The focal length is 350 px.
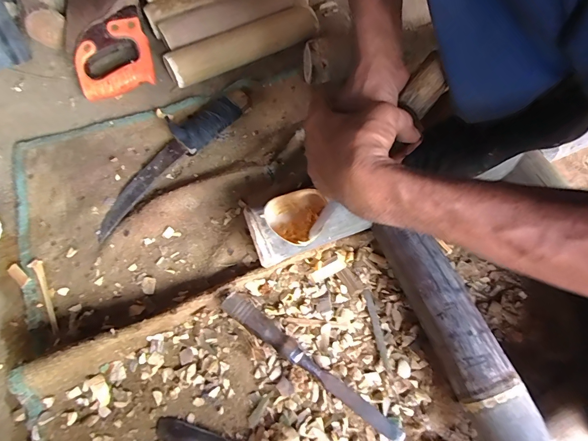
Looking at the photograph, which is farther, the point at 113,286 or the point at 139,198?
the point at 139,198

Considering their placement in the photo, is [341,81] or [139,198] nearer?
[139,198]

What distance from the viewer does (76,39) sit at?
573 mm

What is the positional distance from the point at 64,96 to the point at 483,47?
0.603 m

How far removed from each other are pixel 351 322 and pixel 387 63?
293 mm

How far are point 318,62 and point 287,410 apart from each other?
0.484 meters

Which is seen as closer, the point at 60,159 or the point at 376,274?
the point at 376,274

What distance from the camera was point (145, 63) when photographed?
56.0cm

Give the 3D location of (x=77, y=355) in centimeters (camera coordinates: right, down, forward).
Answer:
(-22.8, 14.2, 37.9)

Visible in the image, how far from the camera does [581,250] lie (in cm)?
20.7

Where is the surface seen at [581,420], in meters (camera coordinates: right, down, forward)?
(0.275, 0.191, 0.328)

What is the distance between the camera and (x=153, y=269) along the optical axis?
1.517 ft

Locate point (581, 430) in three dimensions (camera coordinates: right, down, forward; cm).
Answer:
(27.3, 19.9, 32.5)

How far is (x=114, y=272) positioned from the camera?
0.458 meters

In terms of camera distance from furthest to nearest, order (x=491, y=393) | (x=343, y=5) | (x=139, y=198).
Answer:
(x=343, y=5)
(x=139, y=198)
(x=491, y=393)

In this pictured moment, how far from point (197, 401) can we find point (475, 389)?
0.292 metres

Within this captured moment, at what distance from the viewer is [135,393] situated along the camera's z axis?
1.310ft

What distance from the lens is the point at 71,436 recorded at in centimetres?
37.9

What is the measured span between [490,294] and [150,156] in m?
0.513

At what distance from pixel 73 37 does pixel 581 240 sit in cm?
70.7

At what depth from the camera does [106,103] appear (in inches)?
22.75

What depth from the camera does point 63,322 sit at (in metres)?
0.431

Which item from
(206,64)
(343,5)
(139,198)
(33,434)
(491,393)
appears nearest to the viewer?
(491,393)
